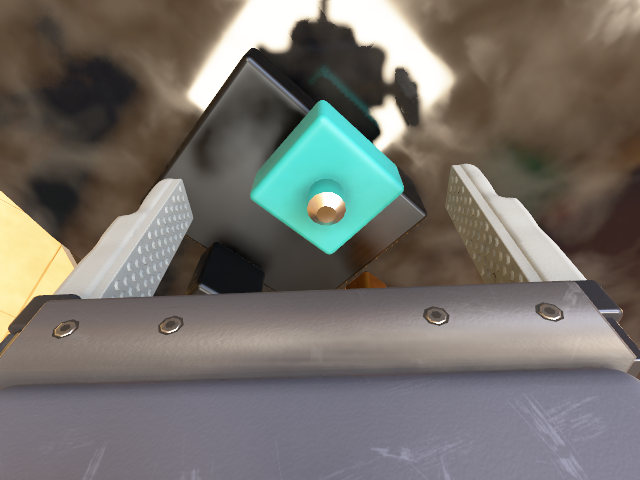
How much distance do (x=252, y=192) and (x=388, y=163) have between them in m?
0.063

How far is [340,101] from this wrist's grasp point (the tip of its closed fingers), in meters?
0.057

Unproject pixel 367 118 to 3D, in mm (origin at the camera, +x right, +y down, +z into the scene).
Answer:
(24, -62, 194)

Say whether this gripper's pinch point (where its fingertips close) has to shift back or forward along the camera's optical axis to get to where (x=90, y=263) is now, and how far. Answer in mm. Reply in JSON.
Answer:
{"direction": "back", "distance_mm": 51}

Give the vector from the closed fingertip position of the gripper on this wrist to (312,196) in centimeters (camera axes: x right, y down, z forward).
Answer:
(-0.1, 0.3, -0.9)

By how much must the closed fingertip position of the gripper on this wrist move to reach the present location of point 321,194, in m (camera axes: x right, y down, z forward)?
(0.002, 0.002, -0.011)

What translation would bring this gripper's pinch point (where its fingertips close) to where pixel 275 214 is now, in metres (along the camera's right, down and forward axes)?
(-0.019, 0.009, 0.009)

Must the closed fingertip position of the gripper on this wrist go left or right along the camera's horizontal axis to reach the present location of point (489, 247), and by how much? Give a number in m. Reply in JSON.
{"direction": "right", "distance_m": 0.055}

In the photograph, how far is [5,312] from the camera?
139.6 centimetres

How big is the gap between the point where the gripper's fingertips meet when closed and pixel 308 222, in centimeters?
1.7

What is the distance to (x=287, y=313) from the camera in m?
0.074

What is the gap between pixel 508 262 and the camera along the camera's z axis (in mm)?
107

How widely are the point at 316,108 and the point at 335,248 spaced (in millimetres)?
64

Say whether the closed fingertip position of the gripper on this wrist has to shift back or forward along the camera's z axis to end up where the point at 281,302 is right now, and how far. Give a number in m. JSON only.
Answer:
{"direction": "back", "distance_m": 0.086}

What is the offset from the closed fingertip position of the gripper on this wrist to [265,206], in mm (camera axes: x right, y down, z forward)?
(-23, 5, 7)

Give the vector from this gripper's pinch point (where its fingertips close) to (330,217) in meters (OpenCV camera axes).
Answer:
(0.006, 0.011, -0.009)

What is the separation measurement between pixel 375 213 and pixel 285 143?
5.1 centimetres

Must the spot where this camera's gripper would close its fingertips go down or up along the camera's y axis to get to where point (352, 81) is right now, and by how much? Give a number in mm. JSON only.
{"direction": "up", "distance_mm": 56}

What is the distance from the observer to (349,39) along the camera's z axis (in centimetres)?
17.3

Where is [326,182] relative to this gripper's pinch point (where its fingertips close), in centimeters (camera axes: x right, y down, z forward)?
(0.4, -0.4, -0.4)
